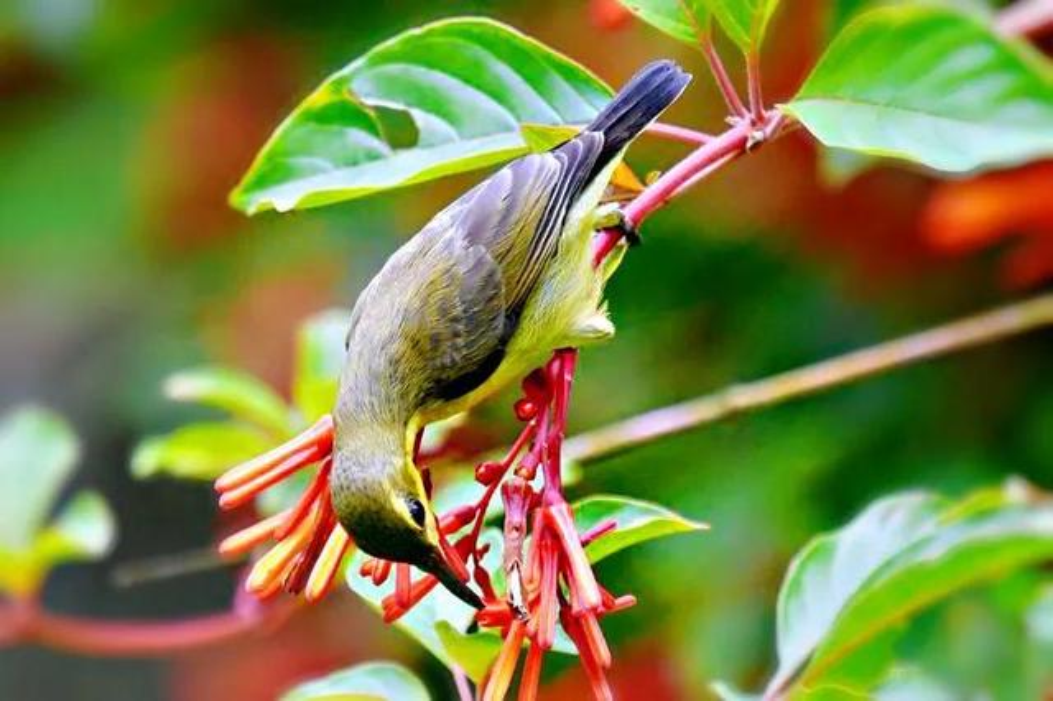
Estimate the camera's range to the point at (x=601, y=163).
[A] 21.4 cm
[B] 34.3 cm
[B] 34.3 cm
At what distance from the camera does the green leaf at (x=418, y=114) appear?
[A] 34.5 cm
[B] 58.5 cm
[A] 34.5 cm
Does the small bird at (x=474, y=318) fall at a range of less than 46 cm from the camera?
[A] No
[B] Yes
[B] Yes
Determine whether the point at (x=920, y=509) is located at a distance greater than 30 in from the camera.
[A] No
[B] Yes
[A] No
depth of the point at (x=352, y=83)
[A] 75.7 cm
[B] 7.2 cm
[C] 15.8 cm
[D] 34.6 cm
[D] 34.6 cm
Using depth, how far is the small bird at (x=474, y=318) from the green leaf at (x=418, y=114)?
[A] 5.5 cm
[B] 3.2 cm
[B] 3.2 cm
